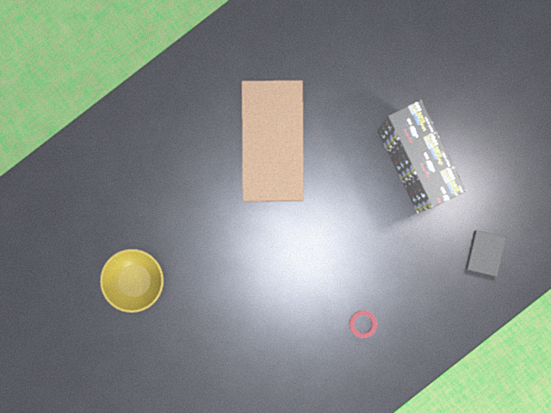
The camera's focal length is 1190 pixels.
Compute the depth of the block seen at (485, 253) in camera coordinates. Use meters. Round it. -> Around 2.1 m.
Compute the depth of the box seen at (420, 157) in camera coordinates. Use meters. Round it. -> Around 1.9 m.
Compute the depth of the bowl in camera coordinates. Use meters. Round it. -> Around 2.1 m.
